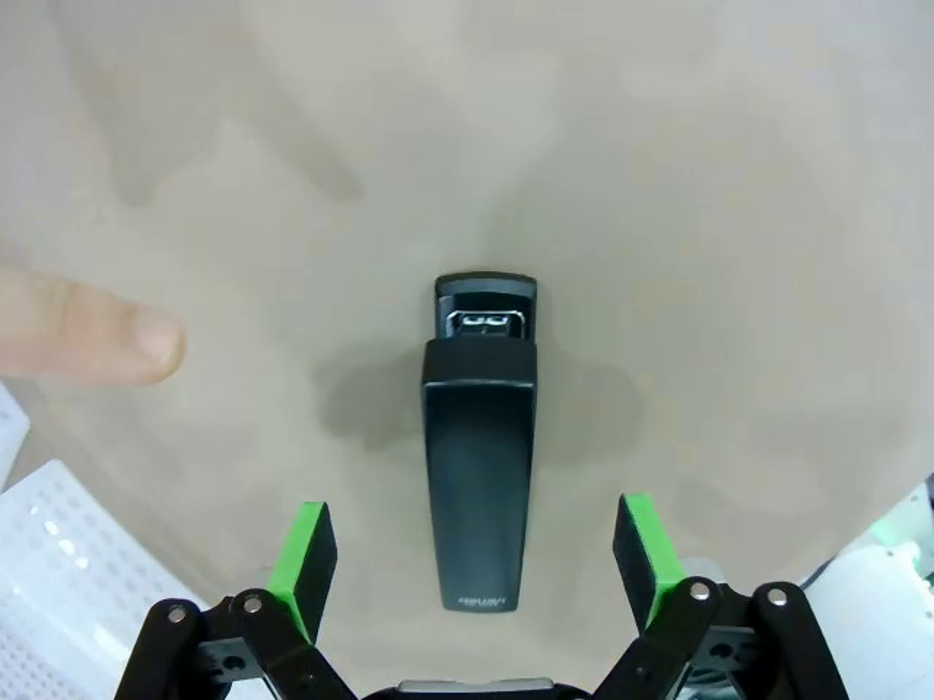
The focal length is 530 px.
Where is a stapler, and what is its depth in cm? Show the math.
Pixel: (482, 467)
Opposite edges: (425, 442), (533, 442)
Apparent size = 533 - 425 = 108 px
True size ~ 2.7 cm
Distance from the camera = focal length * true size / apparent size = 530 * 2.7 / 108 = 13.2 cm
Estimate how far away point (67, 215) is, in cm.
16.5
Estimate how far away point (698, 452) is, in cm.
19.1
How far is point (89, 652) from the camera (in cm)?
15.8
